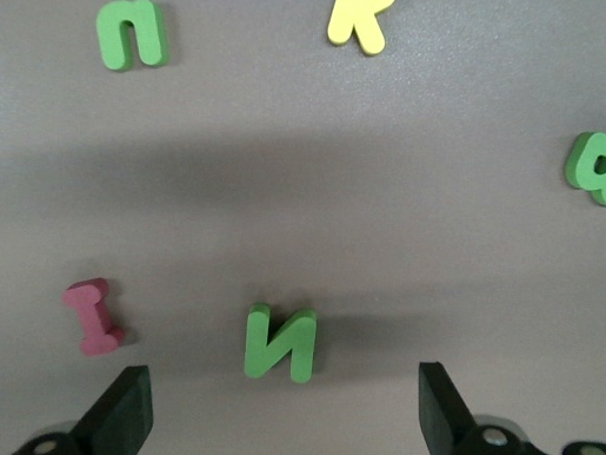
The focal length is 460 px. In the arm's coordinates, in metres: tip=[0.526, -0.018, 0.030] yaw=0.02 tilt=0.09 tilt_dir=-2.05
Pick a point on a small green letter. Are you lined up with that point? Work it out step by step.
Small green letter: at (295, 336)
Spot straight below the gripper: (292, 332)
Gap right in the image ≈ 0.001 m
Gap up in the image ≈ -0.002 m
Image right, in the arm's axes = (cos(yaw), sin(yaw)) = (cos(0.02), sin(0.02)) = (1.000, 0.020)
Image up, in the arm's axes = (-sin(yaw), cos(yaw)) = (-0.020, 1.000)
Move = gap right * image right + gap up * image up = 0.001 * (1.000, 0.020) + (-0.002) * (-0.020, 1.000) = (0.001, -0.002) m
Goal = tip + move = (0.526, -0.018) + (0.001, -0.002) = (0.527, -0.020) m
Distance to move = sqrt(0.001^2 + (-0.002)^2) = 0.002 m
Lined up (within 0.02 m)? 0.002 < 0.02, so yes
